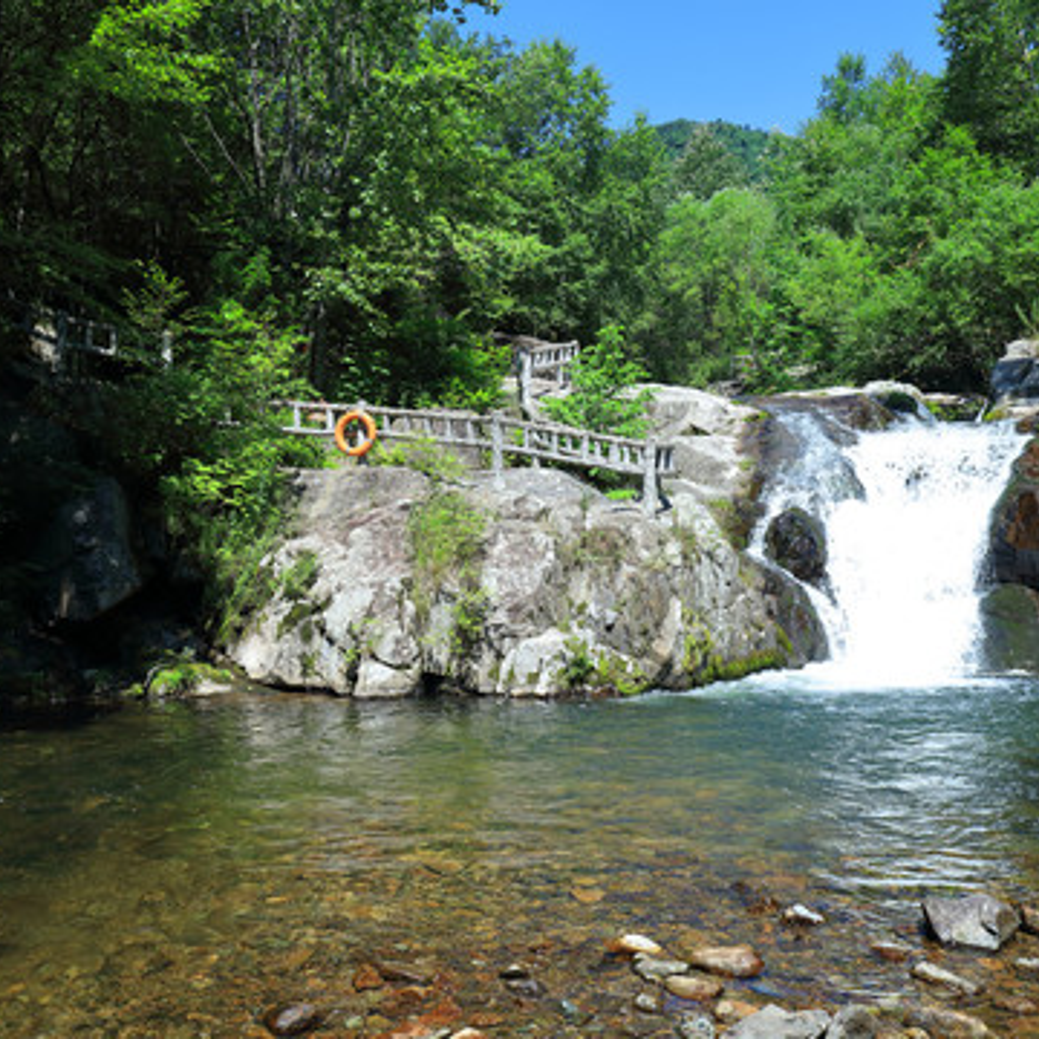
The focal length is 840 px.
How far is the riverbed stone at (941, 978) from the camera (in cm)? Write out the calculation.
Opposite edges: (911, 965), (979, 992)
Physical size ≈ 34.3 cm
Size in pixels = √((979 − 911)² + (992 − 965)²) = 73 px
Depth = focal length × physical size / size in pixels = 840 × 34.3 / 73 = 394.7 cm
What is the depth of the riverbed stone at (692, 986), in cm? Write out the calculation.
Opposite edges: (663, 987), (723, 987)
Physical size ≈ 28.3 cm
Size in pixels = 723 − 663 = 60 px
Depth = focal length × physical size / size in pixels = 840 × 28.3 / 60 = 396.2 cm
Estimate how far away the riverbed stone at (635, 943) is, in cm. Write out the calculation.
Opposite edges: (607, 946), (661, 946)
Physical size ≈ 28.2 cm
Size in pixels = 661 − 607 = 54 px
Depth = focal length × physical size / size in pixels = 840 × 28.2 / 54 = 438.7 cm
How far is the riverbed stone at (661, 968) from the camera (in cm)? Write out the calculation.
Opposite edges: (632, 964), (690, 971)
Physical size ≈ 29.3 cm
Size in pixels = √((690 − 632)² + (971 − 964)²) = 58 px
Depth = focal length × physical size / size in pixels = 840 × 29.3 / 58 = 424.3 cm
